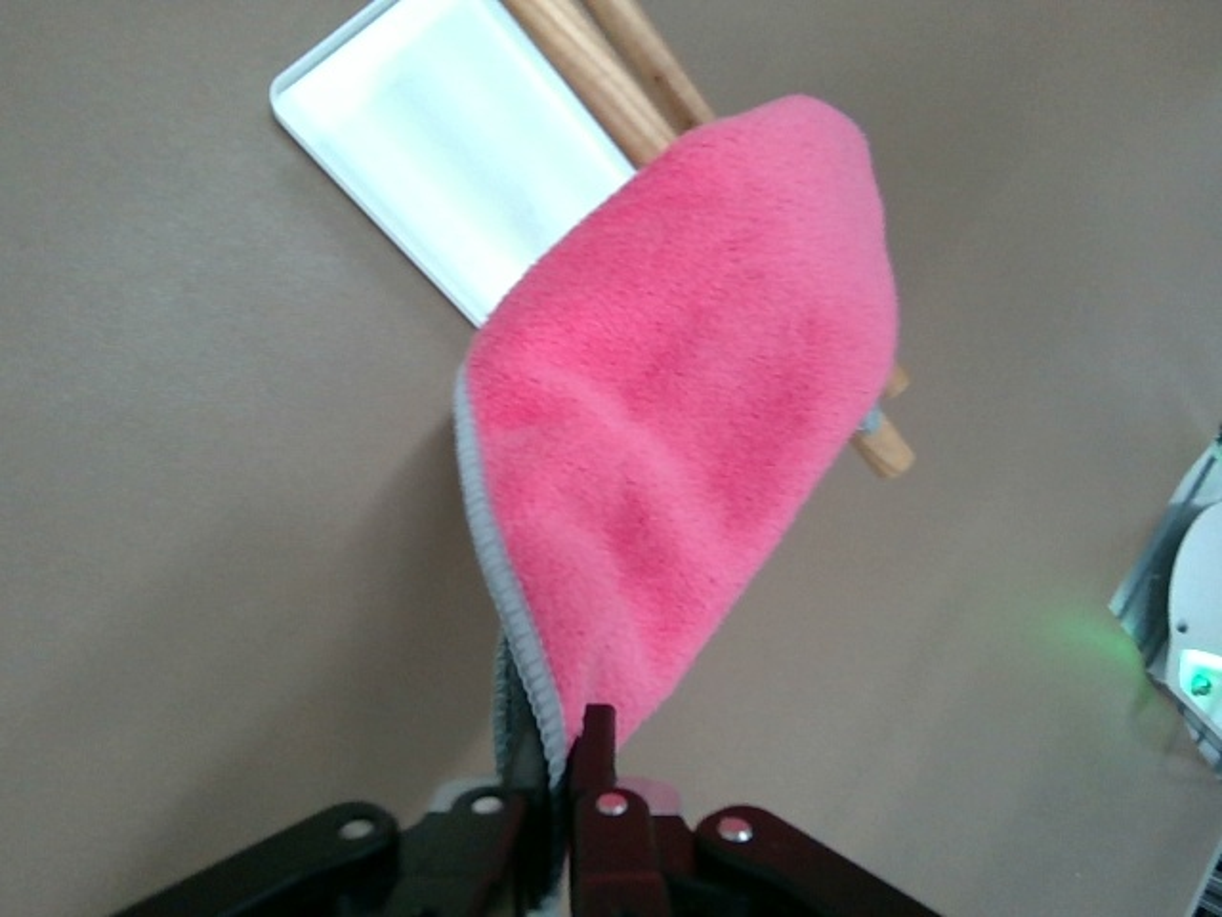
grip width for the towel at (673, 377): 90 mm.
